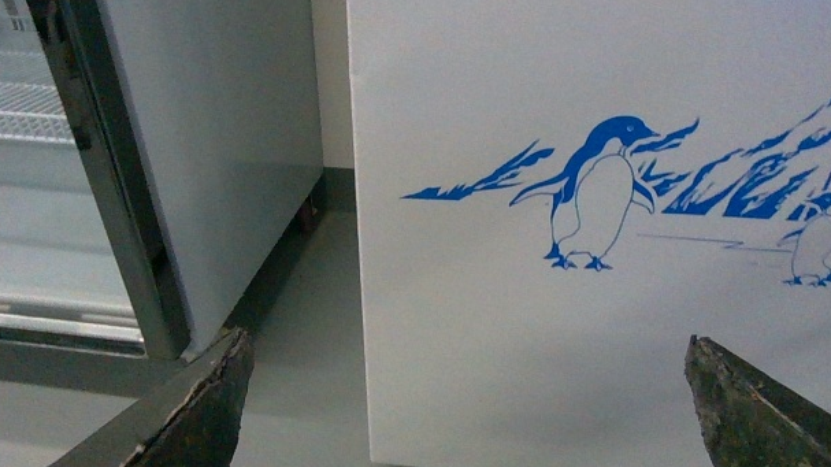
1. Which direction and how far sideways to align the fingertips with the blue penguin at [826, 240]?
Estimate: 0.263 m to the right.
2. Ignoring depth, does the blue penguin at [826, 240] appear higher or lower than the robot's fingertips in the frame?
In the frame, the blue penguin at [826, 240] appears higher than the robot's fingertips.
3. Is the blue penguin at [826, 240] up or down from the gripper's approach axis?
Shift down.
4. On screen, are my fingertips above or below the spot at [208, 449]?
In the photo, the fingertips are above the spot at [208, 449].
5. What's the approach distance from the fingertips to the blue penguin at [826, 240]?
It's 0.234 m.
